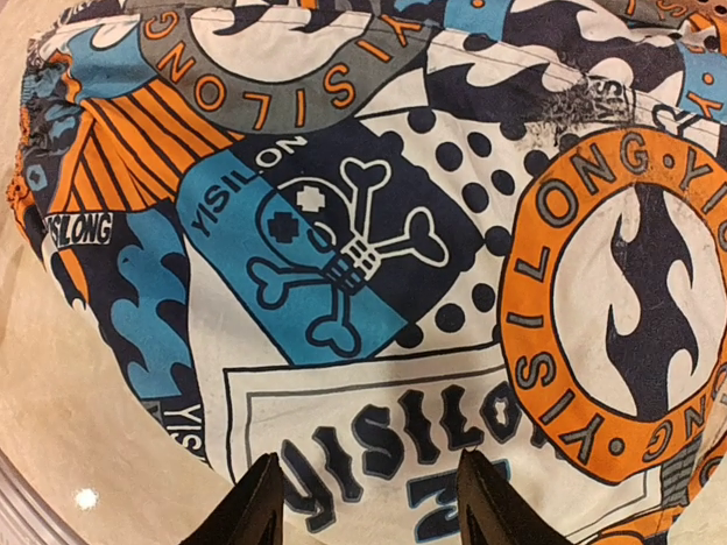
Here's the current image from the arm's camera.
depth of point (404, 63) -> 16.5 centimeters
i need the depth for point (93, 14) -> 17.0 centimeters
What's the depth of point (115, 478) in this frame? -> 20.0 centimeters
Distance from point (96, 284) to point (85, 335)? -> 7.6 centimeters
